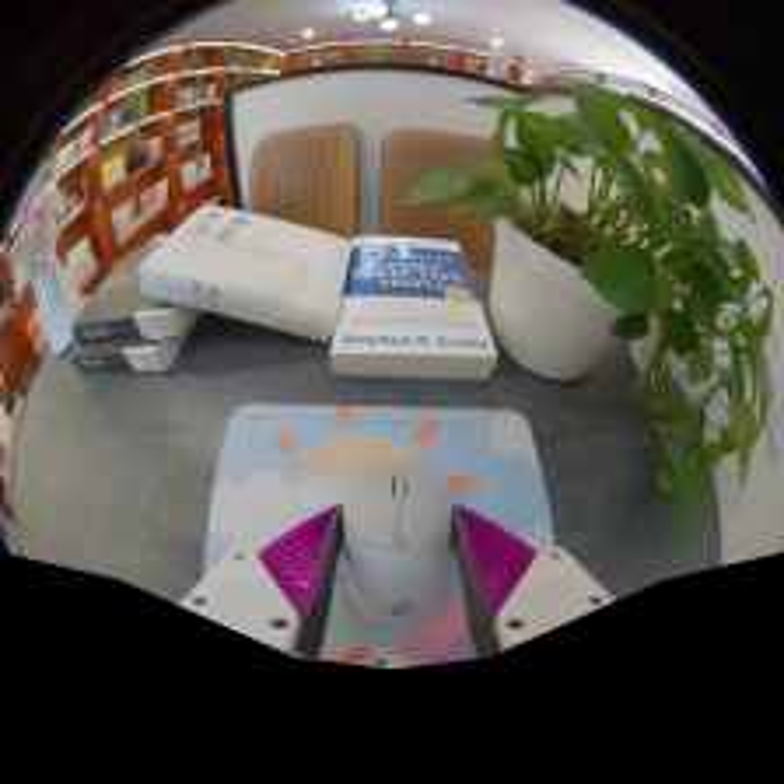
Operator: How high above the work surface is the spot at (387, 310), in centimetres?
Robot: It's 2.9 cm up.
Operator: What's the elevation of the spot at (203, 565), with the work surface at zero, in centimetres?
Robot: It's 0.0 cm up.
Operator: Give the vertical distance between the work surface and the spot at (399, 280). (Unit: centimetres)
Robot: It's 2.9 cm up.
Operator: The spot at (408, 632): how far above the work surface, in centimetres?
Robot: It's 0.0 cm up.
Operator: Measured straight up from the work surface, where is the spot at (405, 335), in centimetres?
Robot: It's 2.9 cm up.
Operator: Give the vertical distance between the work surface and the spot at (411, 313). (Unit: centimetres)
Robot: Its height is 2.9 cm.
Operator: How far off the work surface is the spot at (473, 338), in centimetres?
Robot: It's 3.0 cm up.
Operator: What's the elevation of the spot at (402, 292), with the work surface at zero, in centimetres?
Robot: Its height is 2.9 cm.
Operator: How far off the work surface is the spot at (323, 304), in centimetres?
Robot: Its height is 3.7 cm.
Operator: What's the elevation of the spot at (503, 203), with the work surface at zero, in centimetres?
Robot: It's 15.0 cm up.
